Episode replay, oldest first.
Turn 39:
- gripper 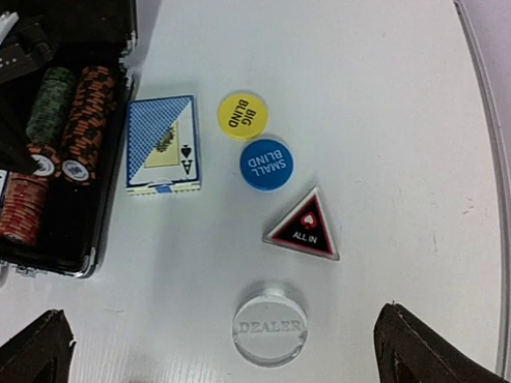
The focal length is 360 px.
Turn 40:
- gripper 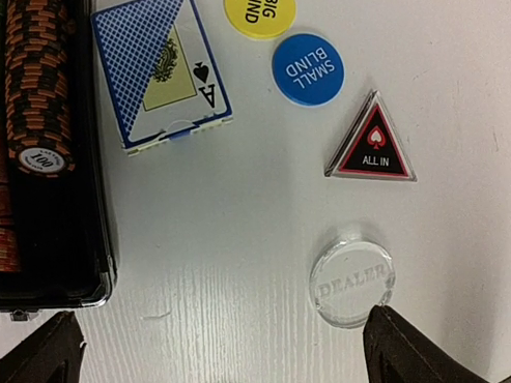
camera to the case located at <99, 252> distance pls Approx. 18 cm.
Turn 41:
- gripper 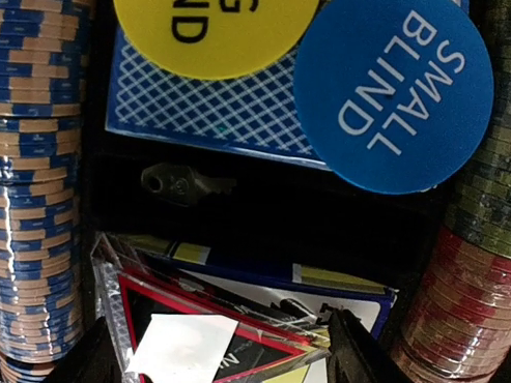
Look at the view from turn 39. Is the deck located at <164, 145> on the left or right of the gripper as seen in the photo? Left.
